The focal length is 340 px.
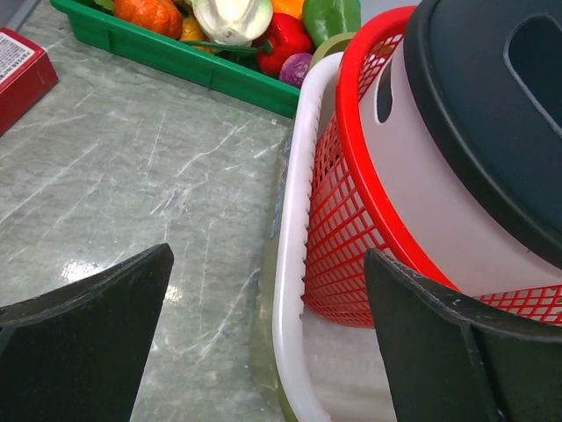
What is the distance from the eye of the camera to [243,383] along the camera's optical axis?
0.351 metres

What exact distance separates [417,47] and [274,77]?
354 mm

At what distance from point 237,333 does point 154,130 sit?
10.17 inches

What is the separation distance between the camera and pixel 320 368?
382 mm

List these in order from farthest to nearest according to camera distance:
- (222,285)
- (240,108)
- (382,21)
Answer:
(240,108)
(222,285)
(382,21)

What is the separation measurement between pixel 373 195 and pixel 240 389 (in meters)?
0.274

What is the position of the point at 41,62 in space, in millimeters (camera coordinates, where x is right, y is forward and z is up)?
(-252, 360, 159)

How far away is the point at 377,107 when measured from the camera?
7.39 inches

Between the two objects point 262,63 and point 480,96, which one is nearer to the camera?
point 480,96

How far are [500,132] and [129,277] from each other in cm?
15.0

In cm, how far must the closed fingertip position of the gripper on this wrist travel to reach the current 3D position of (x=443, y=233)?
9.2

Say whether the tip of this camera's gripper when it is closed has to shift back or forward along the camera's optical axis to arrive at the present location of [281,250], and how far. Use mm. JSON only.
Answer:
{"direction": "forward", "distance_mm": 73}

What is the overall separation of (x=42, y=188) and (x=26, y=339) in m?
0.351

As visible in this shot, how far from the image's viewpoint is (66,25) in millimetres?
427

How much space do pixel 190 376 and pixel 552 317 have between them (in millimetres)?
310

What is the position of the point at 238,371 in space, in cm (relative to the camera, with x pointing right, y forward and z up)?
(-4.3, 35.4, -16.3)

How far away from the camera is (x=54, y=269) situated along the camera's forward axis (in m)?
0.331

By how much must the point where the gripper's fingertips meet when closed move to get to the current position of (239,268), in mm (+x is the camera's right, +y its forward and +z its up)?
(-40, 243, -45)

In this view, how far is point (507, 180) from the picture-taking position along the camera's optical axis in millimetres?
137

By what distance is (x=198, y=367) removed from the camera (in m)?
0.342

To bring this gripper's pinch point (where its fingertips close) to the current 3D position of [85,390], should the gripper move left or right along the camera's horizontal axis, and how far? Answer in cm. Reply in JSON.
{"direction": "left", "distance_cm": 4.3}

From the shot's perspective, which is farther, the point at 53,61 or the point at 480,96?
the point at 53,61

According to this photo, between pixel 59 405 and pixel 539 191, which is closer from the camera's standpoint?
pixel 59 405

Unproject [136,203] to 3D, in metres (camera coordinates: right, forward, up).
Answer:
(-0.158, 0.379, 0.011)

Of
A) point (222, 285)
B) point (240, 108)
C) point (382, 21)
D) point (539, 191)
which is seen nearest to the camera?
point (539, 191)

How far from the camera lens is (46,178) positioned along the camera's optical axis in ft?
1.171

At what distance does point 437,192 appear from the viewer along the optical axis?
0.162 meters
